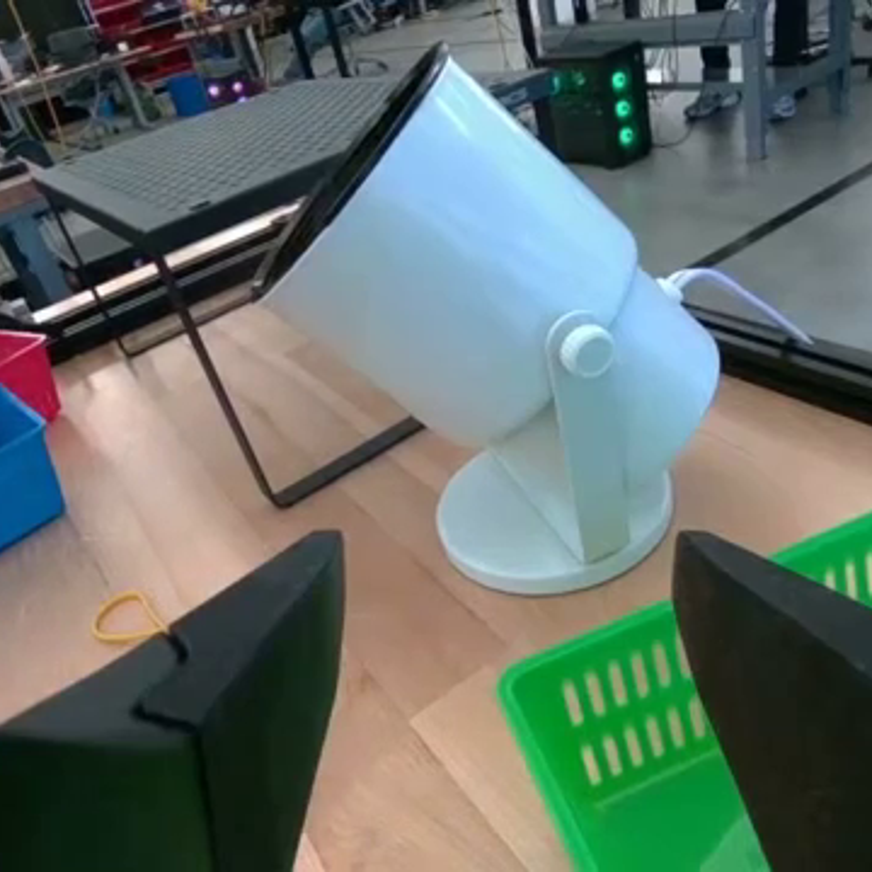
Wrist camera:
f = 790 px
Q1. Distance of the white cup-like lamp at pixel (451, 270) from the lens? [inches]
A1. 9.3 in

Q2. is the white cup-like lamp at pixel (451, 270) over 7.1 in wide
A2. no

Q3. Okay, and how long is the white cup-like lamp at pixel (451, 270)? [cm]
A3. 19.4 cm

